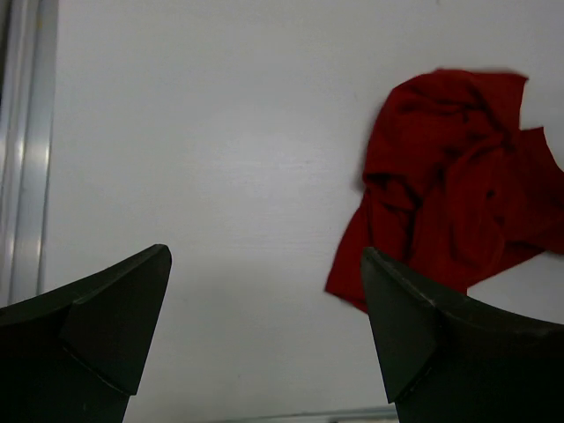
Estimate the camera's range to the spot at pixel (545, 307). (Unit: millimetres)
437 millimetres
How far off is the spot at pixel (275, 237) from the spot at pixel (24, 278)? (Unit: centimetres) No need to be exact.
29 centimetres
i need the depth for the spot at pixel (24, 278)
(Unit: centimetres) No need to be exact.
39 centimetres
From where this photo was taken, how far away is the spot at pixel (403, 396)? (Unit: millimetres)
101 millimetres
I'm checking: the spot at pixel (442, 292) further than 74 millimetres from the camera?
Yes
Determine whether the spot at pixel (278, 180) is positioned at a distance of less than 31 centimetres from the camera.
No
